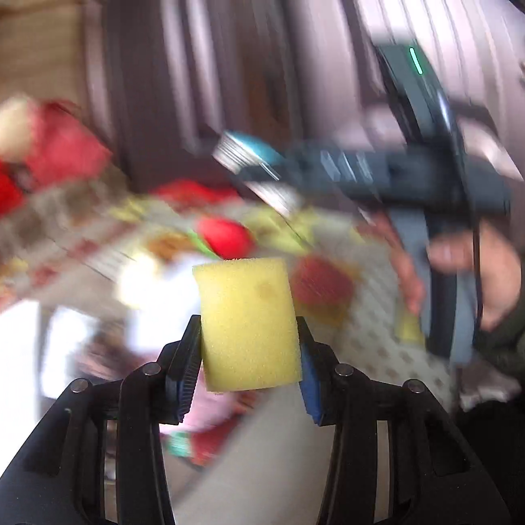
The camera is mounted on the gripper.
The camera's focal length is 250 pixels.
Q1. If you pan a magnifier upward starting at the photo's bottom edge, which of the pale yellow sponge at <250, 334> or the red plush apple at <227, 238> does it pass over first?
A1. The pale yellow sponge.

Q2. In a y-up frame laid over the photo, is the y component of the offset vector from the red plush apple at <227, 238> toward the pale yellow sponge at <250, 334> negative or positive?
A2. Negative.

Q3. Suppose someone stood far beyond both objects, looking straight back toward the camera. Which would be farther from them, the pale yellow sponge at <250, 334> or the red plush apple at <227, 238>?
A3. The pale yellow sponge.

